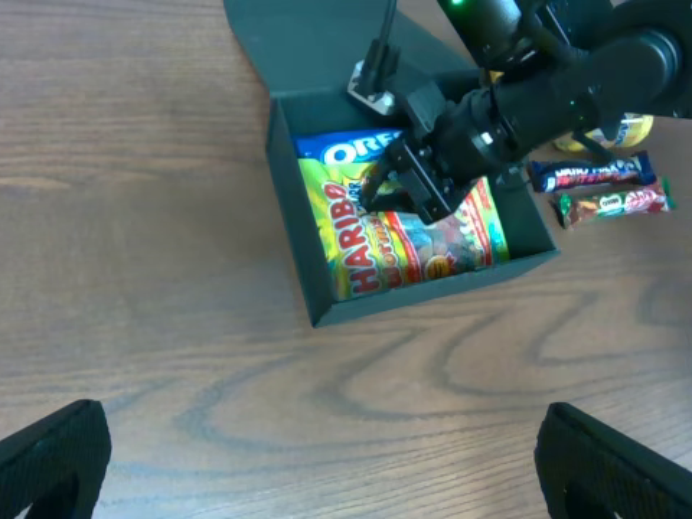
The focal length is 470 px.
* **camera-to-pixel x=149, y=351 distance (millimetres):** 365
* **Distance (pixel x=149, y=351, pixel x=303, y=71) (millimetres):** 313
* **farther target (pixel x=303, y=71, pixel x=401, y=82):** pixel x=303, y=71
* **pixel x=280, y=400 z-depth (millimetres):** 375
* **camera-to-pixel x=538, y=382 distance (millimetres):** 432
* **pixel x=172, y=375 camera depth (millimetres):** 363
